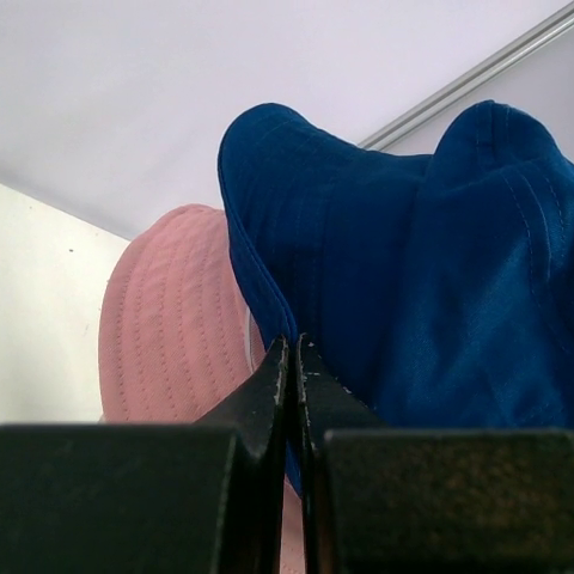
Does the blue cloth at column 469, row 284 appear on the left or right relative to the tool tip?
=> right
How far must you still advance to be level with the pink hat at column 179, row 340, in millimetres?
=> 19 millimetres
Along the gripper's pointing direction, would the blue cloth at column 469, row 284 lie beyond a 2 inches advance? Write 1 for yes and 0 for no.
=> 0
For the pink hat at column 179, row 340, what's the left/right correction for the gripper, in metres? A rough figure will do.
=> left by 0.04 metres
